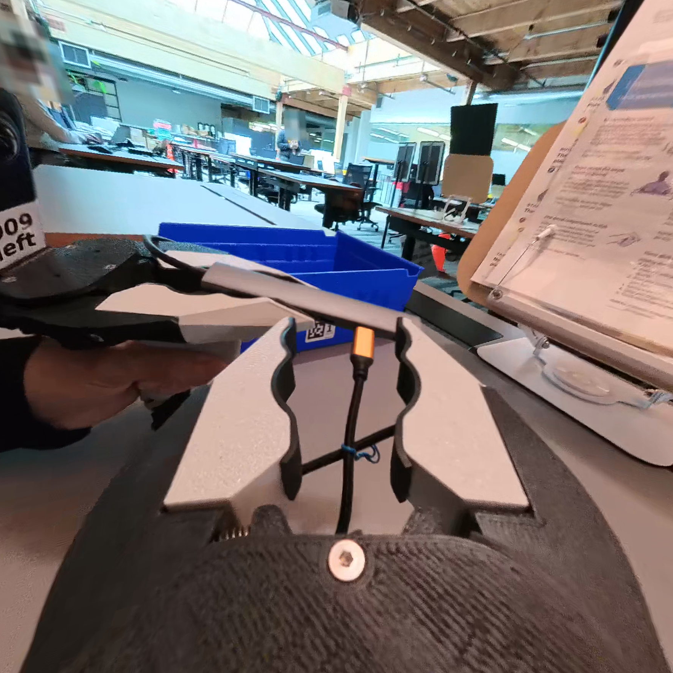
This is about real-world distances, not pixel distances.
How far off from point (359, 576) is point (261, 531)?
0.019m

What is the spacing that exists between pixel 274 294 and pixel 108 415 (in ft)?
0.468

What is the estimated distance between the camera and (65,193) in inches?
34.40

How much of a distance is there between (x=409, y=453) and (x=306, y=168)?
16.281ft

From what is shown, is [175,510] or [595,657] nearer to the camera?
[595,657]

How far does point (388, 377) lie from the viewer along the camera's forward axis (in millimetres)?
351

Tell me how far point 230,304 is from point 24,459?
7.54 inches

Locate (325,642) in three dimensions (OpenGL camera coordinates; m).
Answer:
(-0.001, -0.041, -0.040)

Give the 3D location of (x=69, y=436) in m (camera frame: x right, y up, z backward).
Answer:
(-0.173, -0.065, -0.203)

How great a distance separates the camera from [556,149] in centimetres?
35.1

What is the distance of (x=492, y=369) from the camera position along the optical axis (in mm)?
403

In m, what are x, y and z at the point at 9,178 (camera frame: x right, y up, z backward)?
(-0.154, 0.074, -0.153)

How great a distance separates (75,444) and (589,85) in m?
0.632

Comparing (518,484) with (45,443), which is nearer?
(518,484)

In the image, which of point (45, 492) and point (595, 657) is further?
point (45, 492)

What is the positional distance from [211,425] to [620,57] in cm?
54.0

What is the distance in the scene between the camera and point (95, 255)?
0.182 meters

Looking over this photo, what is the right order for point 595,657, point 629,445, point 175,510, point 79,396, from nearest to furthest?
point 595,657 → point 175,510 → point 79,396 → point 629,445

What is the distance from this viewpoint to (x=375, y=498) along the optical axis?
0.216 metres

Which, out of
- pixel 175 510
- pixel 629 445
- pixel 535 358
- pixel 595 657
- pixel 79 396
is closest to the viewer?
pixel 595 657

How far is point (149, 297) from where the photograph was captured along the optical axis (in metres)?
0.157

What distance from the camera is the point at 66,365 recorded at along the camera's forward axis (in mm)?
176

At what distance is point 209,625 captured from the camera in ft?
0.138
